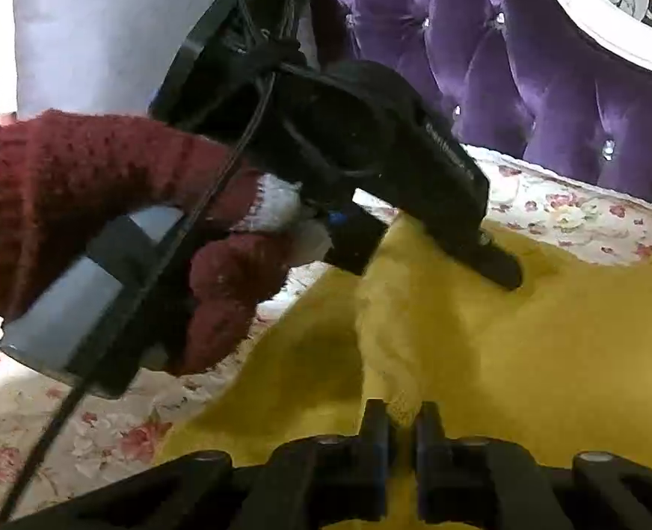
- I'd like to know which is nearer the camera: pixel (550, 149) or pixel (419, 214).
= pixel (419, 214)
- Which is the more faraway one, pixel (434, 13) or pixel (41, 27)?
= pixel (434, 13)
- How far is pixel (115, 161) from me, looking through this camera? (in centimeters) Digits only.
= 16.9
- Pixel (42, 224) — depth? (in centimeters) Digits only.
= 16.1
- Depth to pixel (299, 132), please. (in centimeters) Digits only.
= 17.9
